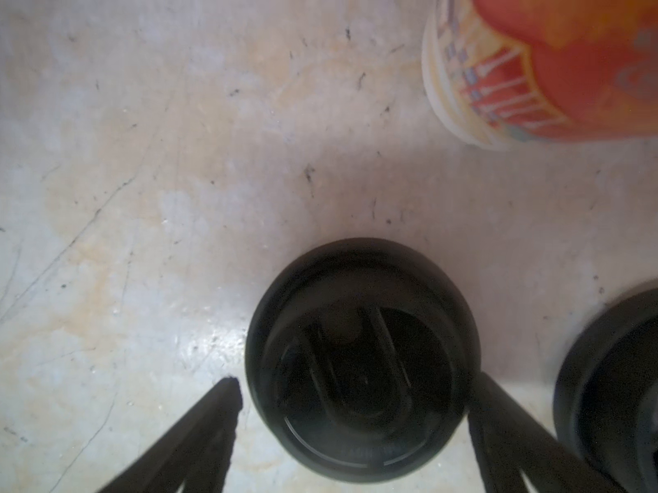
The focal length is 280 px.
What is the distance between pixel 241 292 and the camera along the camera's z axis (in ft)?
0.370

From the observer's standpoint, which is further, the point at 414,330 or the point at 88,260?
the point at 88,260

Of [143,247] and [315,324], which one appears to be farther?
[143,247]

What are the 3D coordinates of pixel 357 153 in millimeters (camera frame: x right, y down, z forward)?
(11, -32, 100)

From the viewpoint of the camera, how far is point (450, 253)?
10.3 centimetres

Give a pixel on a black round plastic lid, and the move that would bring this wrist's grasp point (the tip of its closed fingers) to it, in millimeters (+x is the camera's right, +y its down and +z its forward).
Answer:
(359, 363), offset (3, -11, 3)

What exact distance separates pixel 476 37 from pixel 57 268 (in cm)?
15.8

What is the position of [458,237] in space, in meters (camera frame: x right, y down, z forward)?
(0.050, -0.003, 0.102)

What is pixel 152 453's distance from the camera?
0.223 feet

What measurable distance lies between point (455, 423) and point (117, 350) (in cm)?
13.6

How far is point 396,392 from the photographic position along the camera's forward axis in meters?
0.096

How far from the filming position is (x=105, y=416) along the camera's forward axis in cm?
12.7

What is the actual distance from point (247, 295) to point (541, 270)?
0.380 feet

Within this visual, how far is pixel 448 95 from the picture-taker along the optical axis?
7.8 cm

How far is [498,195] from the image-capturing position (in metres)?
0.098

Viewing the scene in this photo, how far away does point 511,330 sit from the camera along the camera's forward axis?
4.19 inches

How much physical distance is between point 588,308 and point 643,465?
0.051 metres
